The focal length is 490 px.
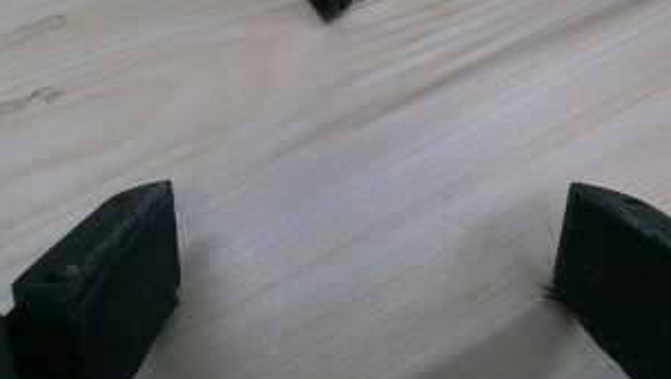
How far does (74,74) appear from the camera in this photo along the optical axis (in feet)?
0.524

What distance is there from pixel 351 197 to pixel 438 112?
4.3 centimetres

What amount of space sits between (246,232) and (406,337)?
52 mm

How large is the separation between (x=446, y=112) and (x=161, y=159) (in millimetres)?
92

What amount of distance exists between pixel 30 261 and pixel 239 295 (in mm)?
56

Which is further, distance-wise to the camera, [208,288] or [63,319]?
[208,288]

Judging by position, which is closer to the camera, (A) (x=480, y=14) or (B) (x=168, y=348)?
(B) (x=168, y=348)

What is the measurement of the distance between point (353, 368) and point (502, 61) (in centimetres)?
11.6

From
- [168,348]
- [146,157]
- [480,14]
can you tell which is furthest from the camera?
[480,14]

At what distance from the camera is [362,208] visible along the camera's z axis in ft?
0.470

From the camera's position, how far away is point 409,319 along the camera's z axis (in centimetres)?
13.0

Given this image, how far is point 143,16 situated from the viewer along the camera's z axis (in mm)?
172

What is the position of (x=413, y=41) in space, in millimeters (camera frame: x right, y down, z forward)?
(28, -53, 172)

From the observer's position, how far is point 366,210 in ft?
0.468

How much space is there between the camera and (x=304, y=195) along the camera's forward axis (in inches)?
5.68

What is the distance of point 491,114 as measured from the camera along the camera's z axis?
0.160 meters

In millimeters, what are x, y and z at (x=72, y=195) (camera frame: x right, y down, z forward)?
(-76, 2, 138)

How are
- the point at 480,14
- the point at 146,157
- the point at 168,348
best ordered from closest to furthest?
the point at 168,348
the point at 146,157
the point at 480,14

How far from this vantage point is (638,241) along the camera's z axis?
8.1 centimetres

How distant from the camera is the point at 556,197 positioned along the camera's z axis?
14.7 centimetres

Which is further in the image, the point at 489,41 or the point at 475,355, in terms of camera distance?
the point at 489,41

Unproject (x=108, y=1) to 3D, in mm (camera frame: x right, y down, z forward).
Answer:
(-85, -70, 175)

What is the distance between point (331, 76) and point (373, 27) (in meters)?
0.028
